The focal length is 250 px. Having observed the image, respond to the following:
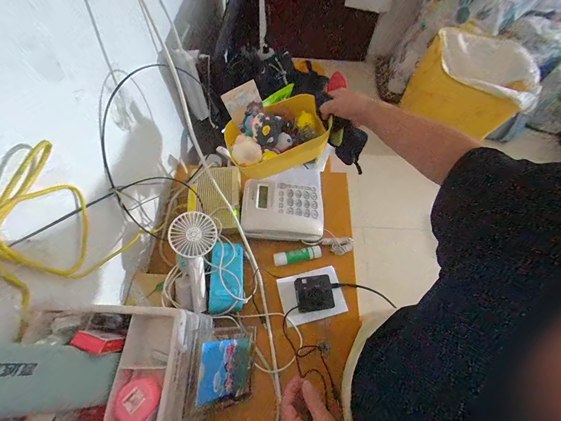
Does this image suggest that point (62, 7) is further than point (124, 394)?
Yes

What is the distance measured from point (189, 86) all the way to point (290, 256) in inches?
20.88

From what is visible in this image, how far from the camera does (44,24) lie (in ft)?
1.07

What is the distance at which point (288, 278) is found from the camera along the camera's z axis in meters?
0.58

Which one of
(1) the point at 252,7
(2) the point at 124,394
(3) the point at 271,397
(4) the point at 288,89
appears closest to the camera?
(2) the point at 124,394

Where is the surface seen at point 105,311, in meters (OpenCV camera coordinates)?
(-0.225, 0.130, 0.321)

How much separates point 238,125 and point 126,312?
0.39 meters

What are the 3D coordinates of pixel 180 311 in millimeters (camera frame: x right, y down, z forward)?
(-144, 145, 359)

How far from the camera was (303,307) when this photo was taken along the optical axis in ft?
1.80

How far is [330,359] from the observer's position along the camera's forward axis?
524 mm

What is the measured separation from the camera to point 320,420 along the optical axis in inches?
13.59

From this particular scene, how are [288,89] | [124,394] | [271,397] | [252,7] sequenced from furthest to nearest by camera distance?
1. [252,7]
2. [288,89]
3. [271,397]
4. [124,394]

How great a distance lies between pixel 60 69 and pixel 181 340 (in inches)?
16.26

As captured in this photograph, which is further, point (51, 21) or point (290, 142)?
point (290, 142)

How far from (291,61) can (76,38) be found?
1104 millimetres

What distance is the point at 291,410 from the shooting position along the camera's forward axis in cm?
34.5

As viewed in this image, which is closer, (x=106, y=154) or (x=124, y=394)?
(x=124, y=394)

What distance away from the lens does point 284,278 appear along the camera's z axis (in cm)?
58.5

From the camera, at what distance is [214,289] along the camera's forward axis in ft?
1.69

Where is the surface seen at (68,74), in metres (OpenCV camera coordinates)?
(-0.305, -0.196, 0.359)

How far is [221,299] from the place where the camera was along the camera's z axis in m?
0.51

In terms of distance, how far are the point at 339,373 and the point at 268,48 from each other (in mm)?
1290

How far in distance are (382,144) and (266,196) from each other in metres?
0.29
